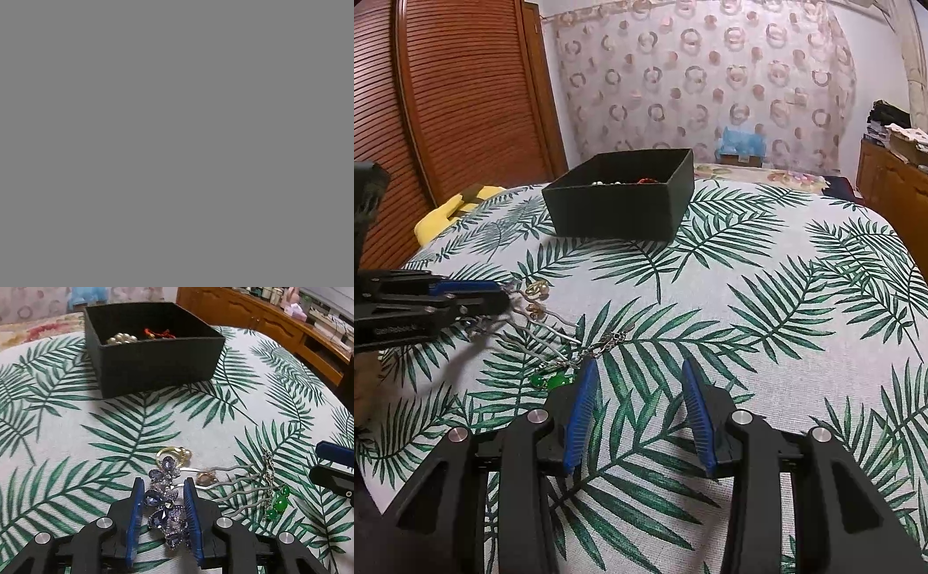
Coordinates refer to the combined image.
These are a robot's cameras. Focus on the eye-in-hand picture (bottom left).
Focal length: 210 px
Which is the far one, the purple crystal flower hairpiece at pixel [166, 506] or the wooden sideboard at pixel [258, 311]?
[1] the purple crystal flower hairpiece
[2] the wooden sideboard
2
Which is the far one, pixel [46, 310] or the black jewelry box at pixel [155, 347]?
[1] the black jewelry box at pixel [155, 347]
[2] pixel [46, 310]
2
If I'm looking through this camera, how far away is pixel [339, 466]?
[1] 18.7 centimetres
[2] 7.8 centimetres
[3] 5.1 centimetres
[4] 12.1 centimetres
1
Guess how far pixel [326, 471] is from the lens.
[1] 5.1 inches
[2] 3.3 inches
1
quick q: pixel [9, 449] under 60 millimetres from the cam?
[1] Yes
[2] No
2
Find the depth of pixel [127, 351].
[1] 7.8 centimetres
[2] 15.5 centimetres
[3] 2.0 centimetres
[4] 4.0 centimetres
2
